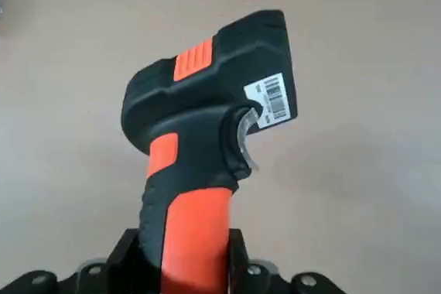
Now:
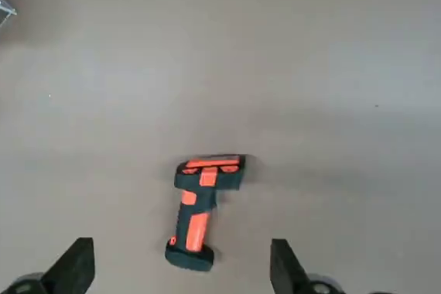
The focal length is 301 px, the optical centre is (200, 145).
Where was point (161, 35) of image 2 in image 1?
[95, 34]
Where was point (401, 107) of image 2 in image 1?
[317, 124]
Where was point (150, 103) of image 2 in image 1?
[75, 94]
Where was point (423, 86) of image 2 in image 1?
[346, 102]
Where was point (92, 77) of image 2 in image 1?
[38, 67]
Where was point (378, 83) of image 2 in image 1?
hidden
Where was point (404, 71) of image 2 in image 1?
[323, 82]
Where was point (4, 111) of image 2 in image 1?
out of view
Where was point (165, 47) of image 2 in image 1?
[96, 44]
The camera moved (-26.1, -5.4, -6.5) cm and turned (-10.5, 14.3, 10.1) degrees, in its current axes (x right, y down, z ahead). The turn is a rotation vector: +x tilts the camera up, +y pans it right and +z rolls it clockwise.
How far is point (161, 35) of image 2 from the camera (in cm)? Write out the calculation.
Same point in image 1: (95, 34)
Lens distortion: small
Without the rotation = (95, 34) rotated by (10.5, -14.3, -10.1) degrees = (-44, -23)
Parallax in x = -44 - 161 = -205 px
Pixels from centre = -44 - 200 = -244 px
Depth = (focal length * move right - pixels from centre * move ahead) / parallax = (301 * (-26.1) - (-244) * (-6.5)) / (-205) = (-7856.1 - 1586) / (-205) = -9442.1 / (-205) = 46.1 cm
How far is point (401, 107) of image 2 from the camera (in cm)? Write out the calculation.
Same point in image 1: (317, 124)
Lens distortion: small
Without the rotation = (317, 124) rotated by (10.5, -14.3, -10.1) degrees = (229, 57)
Parallax in x = 229 - 401 = -172 px
Pixels from centre = 229 - 200 = 29 px
Depth = (focal length * move right - pixels from centre * move ahead) / parallax = (301 * (-26.1) - 29 * (-6.5)) / (-172) = (-7856.1 - (-188.5)) / (-172) = -7667.6 / (-172) = 44.6 cm
